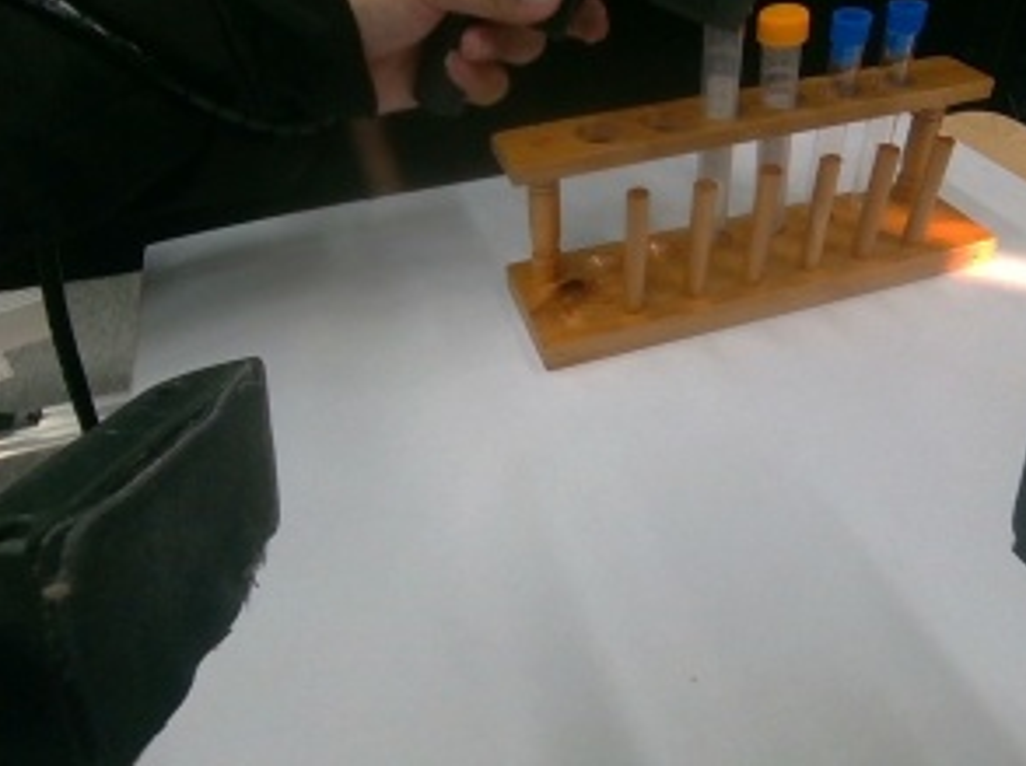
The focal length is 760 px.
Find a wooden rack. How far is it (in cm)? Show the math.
Position in the image: (663, 285)
Opposite edges: (535, 248), (943, 167)
Span in the image = √((943 - 535)² + (248 - 167)²) = 416 px
Actual span ≈ 19.5 cm
Distance = focal length × actual span / span in the image = 760 × 19.5 / 416 = 35.6 cm
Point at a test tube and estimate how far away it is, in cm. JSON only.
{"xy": [786, 15], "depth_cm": 32.1}
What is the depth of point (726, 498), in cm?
28.2
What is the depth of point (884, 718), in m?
0.218
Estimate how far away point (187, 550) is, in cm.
7.3
